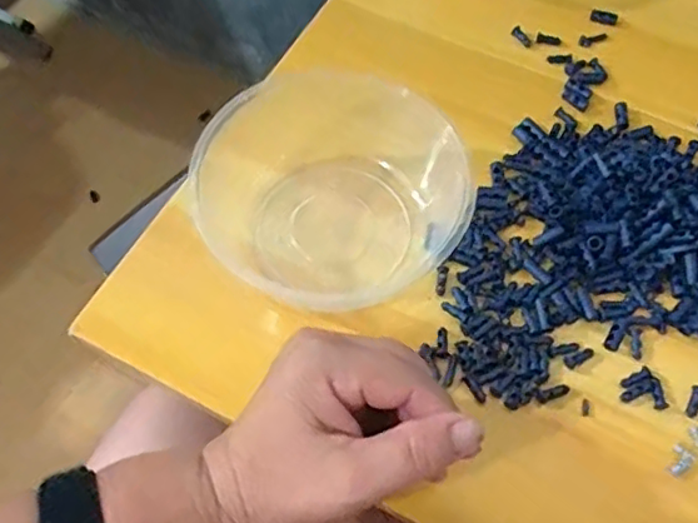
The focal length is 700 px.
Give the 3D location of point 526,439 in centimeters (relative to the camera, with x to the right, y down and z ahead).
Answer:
(8.9, 9.0, 35.2)

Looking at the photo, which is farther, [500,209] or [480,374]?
[500,209]

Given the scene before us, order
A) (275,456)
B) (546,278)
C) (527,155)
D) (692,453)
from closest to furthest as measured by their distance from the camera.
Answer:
(275,456)
(692,453)
(546,278)
(527,155)

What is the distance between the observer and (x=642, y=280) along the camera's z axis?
15.23 inches

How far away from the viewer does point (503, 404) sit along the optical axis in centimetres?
35.7

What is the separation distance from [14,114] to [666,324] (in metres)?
1.092

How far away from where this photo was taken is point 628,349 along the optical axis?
0.372 meters

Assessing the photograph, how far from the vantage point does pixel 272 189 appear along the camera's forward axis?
0.420m

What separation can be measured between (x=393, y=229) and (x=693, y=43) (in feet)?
0.841

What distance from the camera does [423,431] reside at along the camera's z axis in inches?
10.64

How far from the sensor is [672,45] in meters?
0.475

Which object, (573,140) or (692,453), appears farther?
(573,140)

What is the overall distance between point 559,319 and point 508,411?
2.33 inches

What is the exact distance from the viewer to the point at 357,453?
0.268 metres

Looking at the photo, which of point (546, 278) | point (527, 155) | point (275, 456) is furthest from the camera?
point (527, 155)

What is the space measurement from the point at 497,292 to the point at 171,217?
0.192 m

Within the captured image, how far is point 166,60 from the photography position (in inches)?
47.87

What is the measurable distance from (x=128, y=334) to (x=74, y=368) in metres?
0.522

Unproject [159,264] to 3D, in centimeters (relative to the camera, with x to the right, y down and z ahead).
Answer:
(-11.1, 0.2, 40.8)

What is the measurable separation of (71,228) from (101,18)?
0.385m

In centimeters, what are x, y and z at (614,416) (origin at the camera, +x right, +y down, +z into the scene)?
(13.6, 7.9, 35.7)

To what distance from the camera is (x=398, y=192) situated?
0.415 m

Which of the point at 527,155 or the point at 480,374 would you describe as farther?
the point at 527,155
